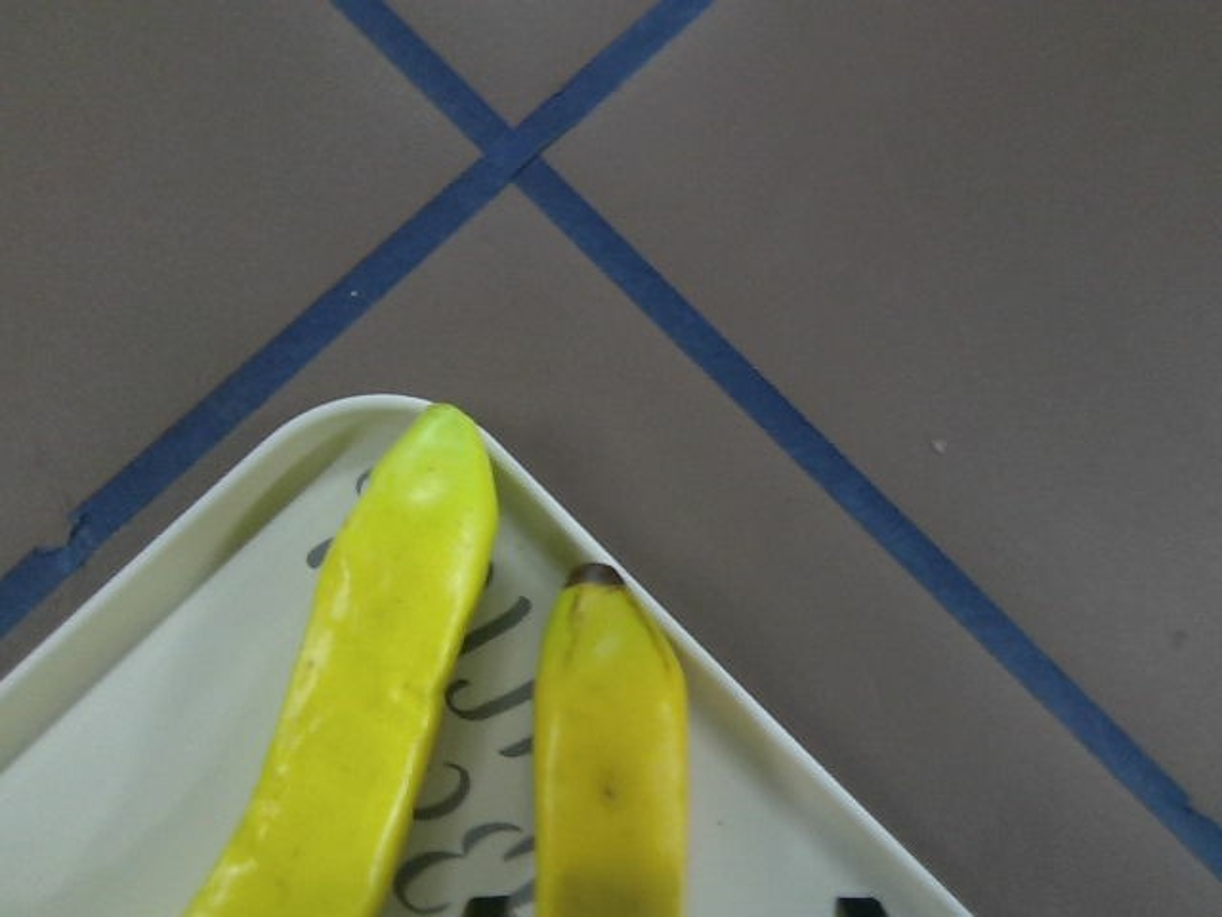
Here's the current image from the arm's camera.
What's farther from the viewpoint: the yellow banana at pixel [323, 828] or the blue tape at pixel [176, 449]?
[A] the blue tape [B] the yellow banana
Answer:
A
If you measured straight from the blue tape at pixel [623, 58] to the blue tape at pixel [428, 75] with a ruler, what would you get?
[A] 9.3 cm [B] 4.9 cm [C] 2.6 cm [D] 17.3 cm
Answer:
B
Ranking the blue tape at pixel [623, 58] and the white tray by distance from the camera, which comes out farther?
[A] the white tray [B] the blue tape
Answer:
B
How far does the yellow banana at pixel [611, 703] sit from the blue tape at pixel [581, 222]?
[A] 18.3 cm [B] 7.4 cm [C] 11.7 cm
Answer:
C
